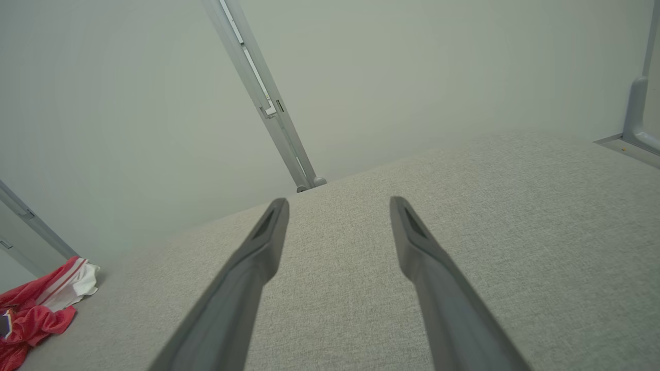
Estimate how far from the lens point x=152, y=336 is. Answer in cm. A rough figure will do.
30 cm.
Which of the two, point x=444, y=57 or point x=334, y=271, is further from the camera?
Point x=444, y=57.
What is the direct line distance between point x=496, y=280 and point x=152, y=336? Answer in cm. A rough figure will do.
38 cm.
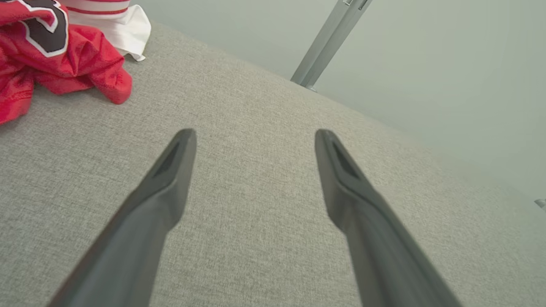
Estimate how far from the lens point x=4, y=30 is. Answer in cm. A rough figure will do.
16 cm.
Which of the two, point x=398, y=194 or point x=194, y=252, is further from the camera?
Point x=398, y=194.
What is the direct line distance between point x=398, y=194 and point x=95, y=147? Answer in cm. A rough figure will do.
30 cm.
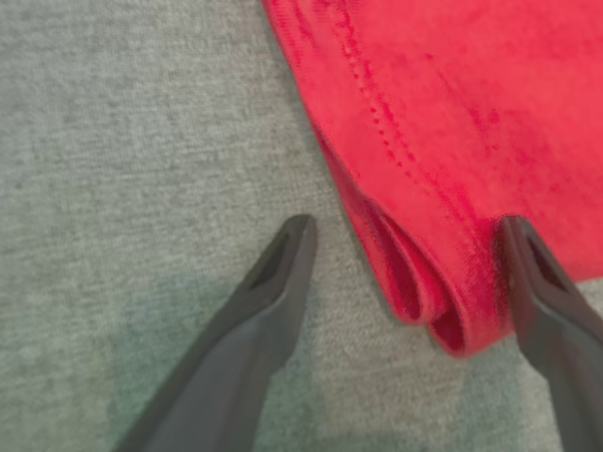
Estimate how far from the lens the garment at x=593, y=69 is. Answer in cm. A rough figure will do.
10 cm.
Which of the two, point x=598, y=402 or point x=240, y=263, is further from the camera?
Point x=240, y=263.
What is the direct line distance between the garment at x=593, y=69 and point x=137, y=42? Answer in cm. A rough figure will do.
10 cm.
